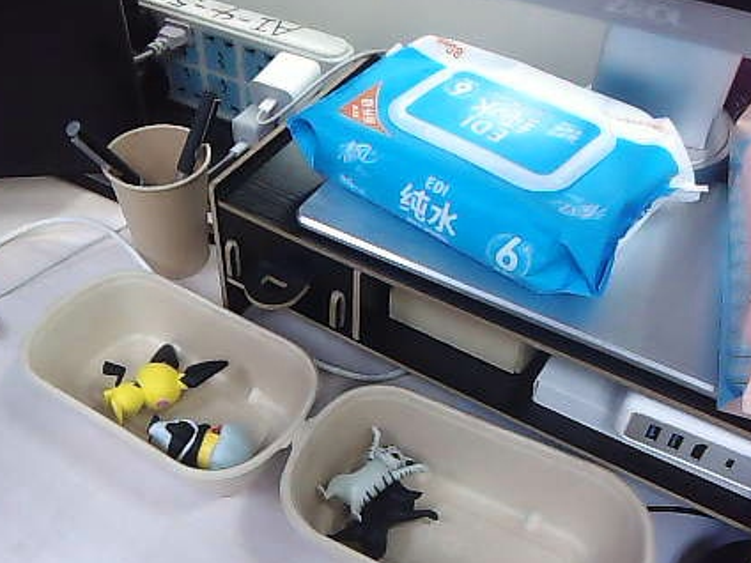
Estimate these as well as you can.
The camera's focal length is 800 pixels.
**Question:** Estimate the actual length of the blue wipes pack.
**Answer:** 19.1 cm

**Question:** What's the distance to the yellow doll near (146, 393) from the camera position?
**Answer:** 50.8 cm

**Question:** Tell me how far into the scene the black doll near (383, 530) sits, measured from the camera.
**Answer:** 45.3 cm

**Question:** Give me the range from the camera to the pale blue-white doll near (211, 443).
**Answer:** 46.4 cm

